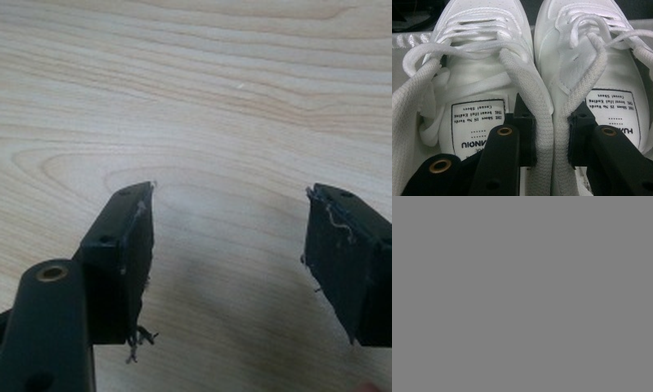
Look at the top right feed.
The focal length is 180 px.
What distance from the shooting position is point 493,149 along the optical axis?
0.064 meters

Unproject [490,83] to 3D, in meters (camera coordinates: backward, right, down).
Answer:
(-0.145, -0.026, -0.012)

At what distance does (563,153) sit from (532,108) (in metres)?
0.026

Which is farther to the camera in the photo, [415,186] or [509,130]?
[509,130]

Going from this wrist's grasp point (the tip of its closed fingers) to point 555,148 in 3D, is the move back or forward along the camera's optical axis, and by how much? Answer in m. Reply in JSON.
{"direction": "back", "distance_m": 0.028}

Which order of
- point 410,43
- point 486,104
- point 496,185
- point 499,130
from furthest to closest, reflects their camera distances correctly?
point 410,43 > point 486,104 > point 499,130 > point 496,185

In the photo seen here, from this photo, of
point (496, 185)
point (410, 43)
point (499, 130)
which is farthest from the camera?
point (410, 43)

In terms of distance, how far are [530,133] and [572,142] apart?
20 mm

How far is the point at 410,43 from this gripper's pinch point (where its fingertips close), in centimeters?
21.4

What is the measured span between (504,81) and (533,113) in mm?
65

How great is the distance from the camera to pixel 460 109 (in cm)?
13.7

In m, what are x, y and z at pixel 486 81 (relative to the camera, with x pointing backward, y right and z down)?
(-0.145, -0.029, -0.013)

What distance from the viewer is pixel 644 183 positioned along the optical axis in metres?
0.048

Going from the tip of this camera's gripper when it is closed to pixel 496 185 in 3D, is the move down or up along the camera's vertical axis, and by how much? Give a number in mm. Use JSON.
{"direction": "down", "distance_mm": 17}

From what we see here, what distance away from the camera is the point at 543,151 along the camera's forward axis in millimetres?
85

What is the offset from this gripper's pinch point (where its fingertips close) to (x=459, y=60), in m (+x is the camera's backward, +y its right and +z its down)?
(-0.045, -0.070, -0.040)

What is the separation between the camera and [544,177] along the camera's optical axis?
0.085 meters

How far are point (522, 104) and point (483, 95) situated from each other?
0.193 feet

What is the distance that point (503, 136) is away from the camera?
0.071 metres

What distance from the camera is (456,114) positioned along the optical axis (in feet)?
0.444

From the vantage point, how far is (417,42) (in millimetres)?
233

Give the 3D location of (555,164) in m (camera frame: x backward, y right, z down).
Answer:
(-0.085, 0.016, 0.032)

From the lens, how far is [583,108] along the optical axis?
8.9 cm

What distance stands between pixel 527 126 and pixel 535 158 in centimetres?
1.7

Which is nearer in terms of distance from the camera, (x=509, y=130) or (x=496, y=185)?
(x=496, y=185)

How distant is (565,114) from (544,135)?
0.047 feet

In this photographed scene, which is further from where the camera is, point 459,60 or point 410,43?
point 410,43
